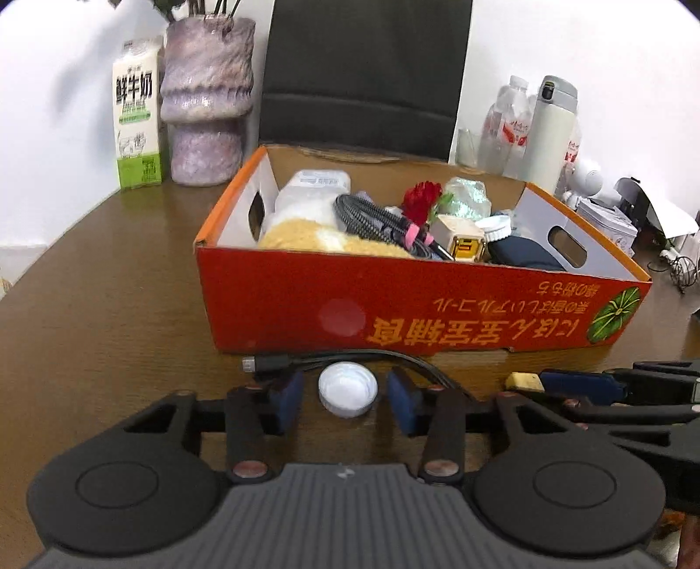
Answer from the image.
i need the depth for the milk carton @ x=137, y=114 0.334 m or so.
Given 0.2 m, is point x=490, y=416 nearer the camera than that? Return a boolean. true
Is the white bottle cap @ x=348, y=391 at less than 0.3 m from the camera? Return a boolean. true
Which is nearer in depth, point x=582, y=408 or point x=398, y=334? That would be point x=582, y=408.
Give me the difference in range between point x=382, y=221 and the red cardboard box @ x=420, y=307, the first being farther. 0.112 m behind.
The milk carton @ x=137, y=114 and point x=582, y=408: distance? My estimate is 0.540 m.
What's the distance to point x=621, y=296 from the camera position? Looks like 0.179 m.
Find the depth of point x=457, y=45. Somewhere near 0.307 m.
